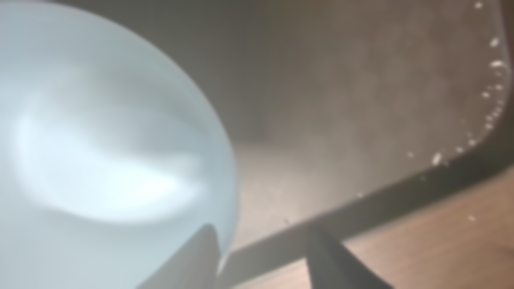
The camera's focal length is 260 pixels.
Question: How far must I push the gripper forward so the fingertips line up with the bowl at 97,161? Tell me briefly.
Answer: I'd say 1.7 inches.

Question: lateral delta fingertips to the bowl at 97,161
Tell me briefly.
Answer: About 3.2 inches left, I think.

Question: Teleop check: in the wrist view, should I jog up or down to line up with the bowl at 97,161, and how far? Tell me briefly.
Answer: About 0.3 inches up.

